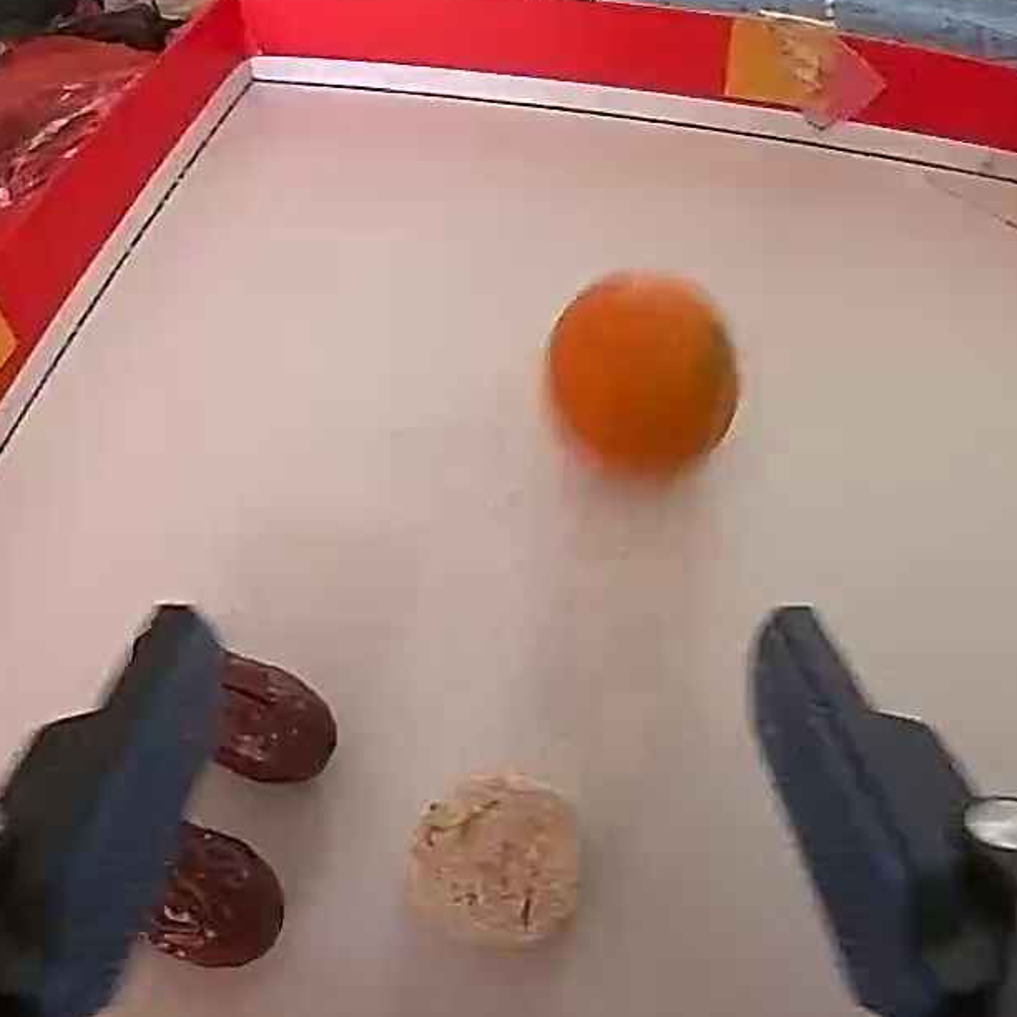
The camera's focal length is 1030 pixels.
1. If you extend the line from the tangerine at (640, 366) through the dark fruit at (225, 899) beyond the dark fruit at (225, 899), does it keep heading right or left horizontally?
Left.
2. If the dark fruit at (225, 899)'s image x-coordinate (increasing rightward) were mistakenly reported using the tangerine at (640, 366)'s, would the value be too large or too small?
Too large.
